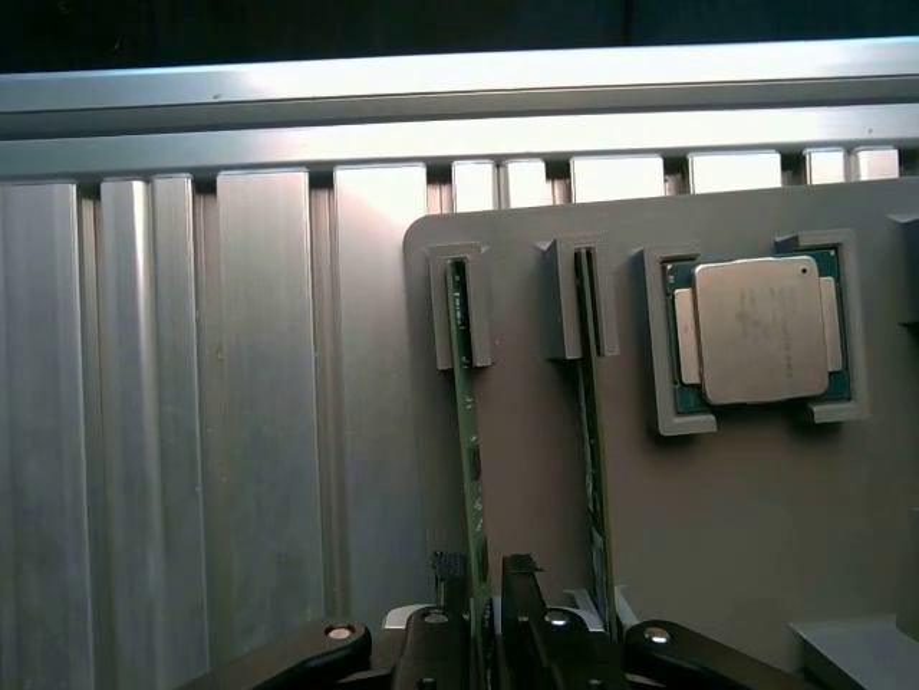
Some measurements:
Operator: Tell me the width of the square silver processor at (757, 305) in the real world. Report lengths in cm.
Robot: 4 cm
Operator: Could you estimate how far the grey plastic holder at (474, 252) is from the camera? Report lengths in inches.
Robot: 6 in
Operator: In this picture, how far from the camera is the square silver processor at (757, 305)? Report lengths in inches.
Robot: 7 in
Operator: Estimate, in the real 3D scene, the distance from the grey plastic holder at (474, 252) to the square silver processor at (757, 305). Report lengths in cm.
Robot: 9 cm
